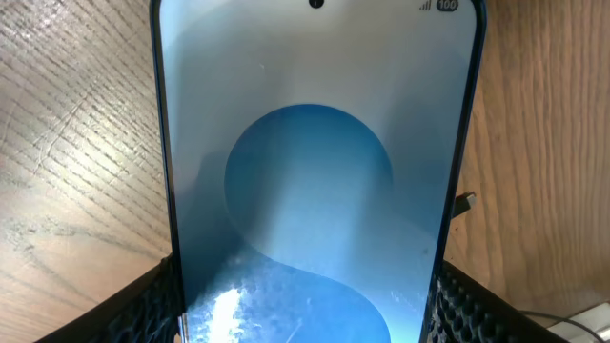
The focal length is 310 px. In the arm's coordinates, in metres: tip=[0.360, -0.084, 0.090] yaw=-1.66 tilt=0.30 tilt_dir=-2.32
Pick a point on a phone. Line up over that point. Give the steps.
Phone: at (316, 89)
Going straight down, the gripper lands at: (304, 281)
Gap right in the picture ≈ 0.006 m
Gap up in the picture ≈ 0.056 m
Picture right, in the arm's axes = (cos(yaw), sin(yaw)) = (cos(-1.66), sin(-1.66)) = (-0.089, -0.996)
Picture up, in the arm's axes = (-sin(yaw), cos(yaw)) = (0.996, -0.089)
Move = gap right × picture right + gap up × picture up = 0.006 × (-0.089, -0.996) + 0.056 × (0.996, -0.089) = (0.055, -0.011) m
Target = tip + move = (0.360, -0.084) + (0.055, -0.011) = (0.415, -0.095) m
Distance to move = √(0.055² + (-0.011)²) = 0.056 m
Lined up before the move (within 0.02 m)? 0.056 ≥ 0.02, so no
